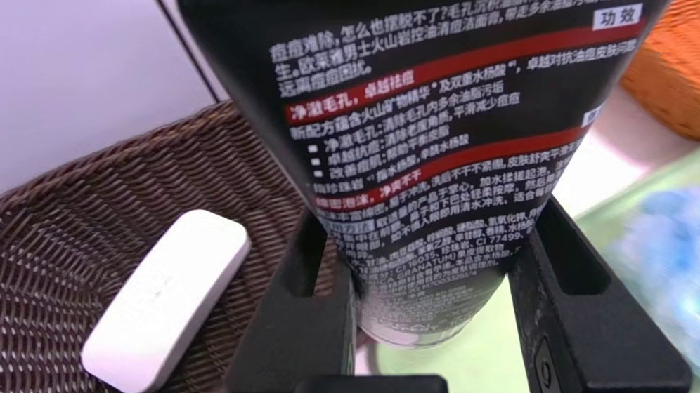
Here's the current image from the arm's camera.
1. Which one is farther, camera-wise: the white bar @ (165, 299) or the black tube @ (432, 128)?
white bar
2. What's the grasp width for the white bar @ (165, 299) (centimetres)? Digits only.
6.3
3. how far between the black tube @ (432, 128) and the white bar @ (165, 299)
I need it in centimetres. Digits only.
29.3
